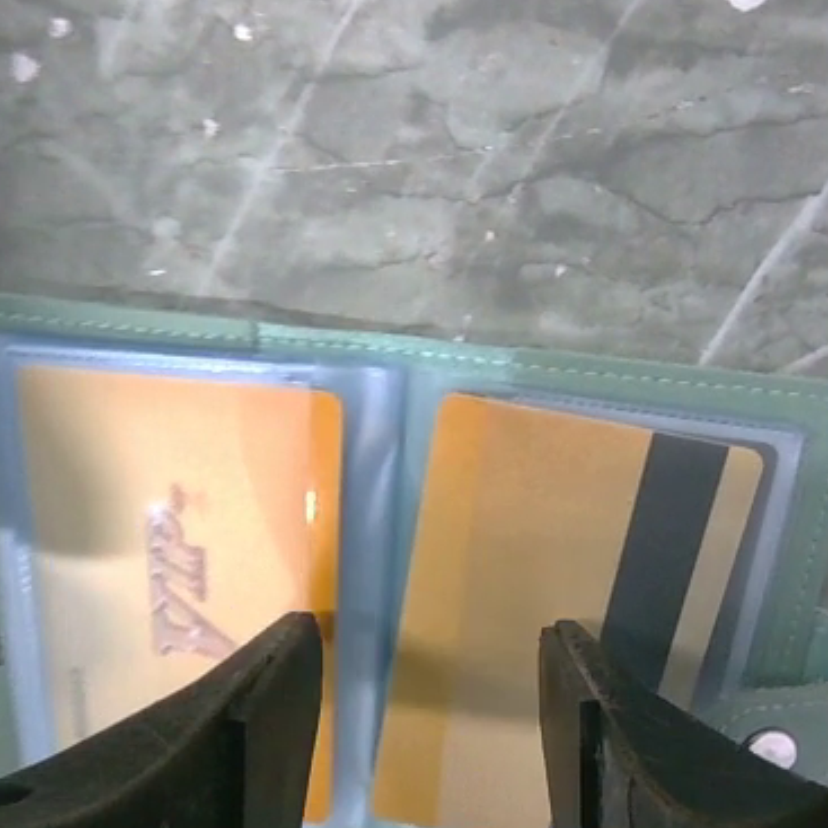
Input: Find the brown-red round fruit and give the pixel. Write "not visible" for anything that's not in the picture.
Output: not visible
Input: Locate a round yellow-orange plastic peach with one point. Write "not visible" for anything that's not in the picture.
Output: not visible
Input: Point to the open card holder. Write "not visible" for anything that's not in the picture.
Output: (813, 459)
